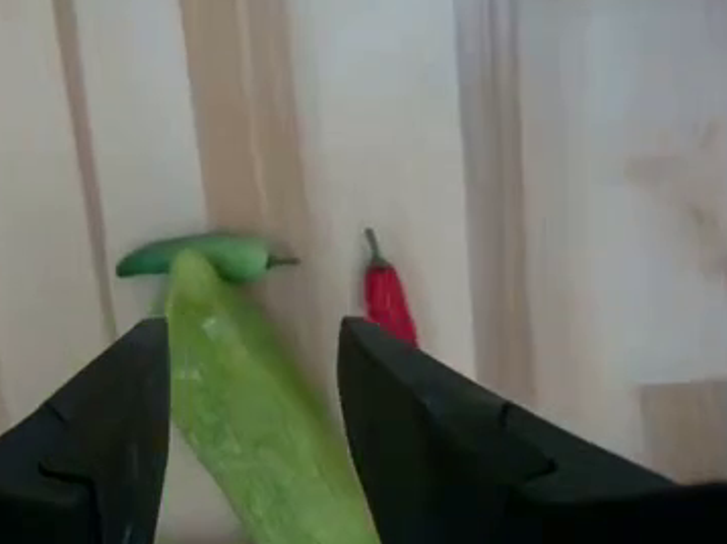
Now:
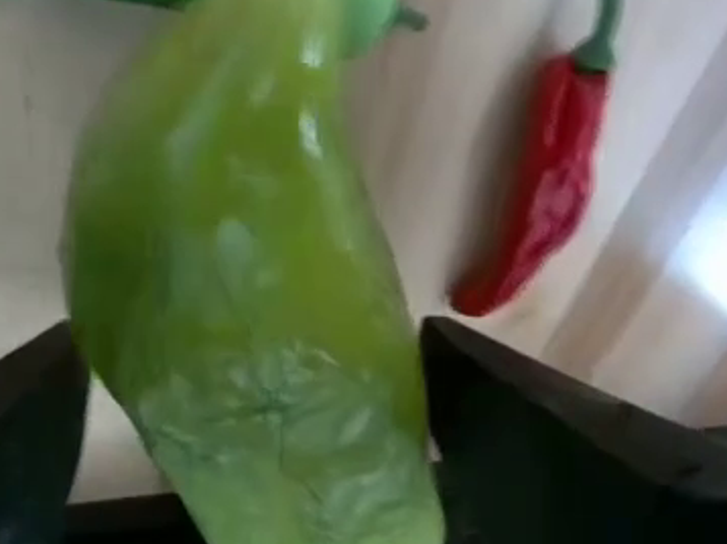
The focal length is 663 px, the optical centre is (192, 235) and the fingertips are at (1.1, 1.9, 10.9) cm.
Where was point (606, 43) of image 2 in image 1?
[379, 256]
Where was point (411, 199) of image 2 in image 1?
[332, 343]
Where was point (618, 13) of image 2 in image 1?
[378, 243]
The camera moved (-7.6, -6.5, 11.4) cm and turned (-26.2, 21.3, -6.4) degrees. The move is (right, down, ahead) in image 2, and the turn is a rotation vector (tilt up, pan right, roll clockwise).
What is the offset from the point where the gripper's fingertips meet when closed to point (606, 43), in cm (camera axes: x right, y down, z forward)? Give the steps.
Match in image 1: (379, 256)
Lens distortion: small
With the camera's turn undone = (379, 256) rotated by (26.2, -21.3, 6.4) degrees = (143, -55)
Disparity in x = 143 - 606 = -463 px
Pixels from centre = 143 - 192 = -49 px
Depth = (focal length · move right - pixels from centre · move ahead) / disparity = (663 · (-7.6) - (-49) · 11.4) / (-463) = (-5038.8 - (-558.6)) / (-463) = -4480.2 / (-463) = 9.7 cm
Right of the camera = (x - centre x) · depth / focal length = (606 - 192) · 9.7 / 663 = 6.1 cm
Down from the camera = (y - centre y) · depth / focal length = (43 - 235) · 9.7 / 663 = -2.8 cm
From the fingertips = (right, down, depth) - fingertips = (6.1, -2.8, 9.7) - (1.1, 1.9, 10.9) = (5.0, -4.7, -1.2) cm
Between the fingers? no
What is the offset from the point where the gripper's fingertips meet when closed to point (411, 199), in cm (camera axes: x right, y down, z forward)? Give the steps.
Match in image 1: (332, 343)
Lens distortion: small
With the camera's turn undone = (332, 343) rotated by (26.2, -21.3, 6.4) degrees = (84, 31)
Disparity in x = 84 - 411 = -327 px
Pixels from centre = 84 - 192 = -108 px
Depth = (focal length · move right - pixels from centre · move ahead) / disparity = (663 · (-7.6) - (-108) · 11.4) / (-327) = (-5038.8 - (-1231.2)) / (-327) = -3807.6 / (-327) = 11.6 cm
Right of the camera = (x - centre x) · depth / focal length = (411 - 192) · 11.6 / 663 = 3.8 cm
Down from the camera = (y - centre y) · depth / focal length = (199 - 235) · 11.6 / 663 = -0.6 cm
From the fingertips = (right, down, depth) - fingertips = (3.8, -0.6, 11.6) - (1.1, 1.9, 10.9) = (2.7, -2.5, 0.7) cm
Between the fingers? no
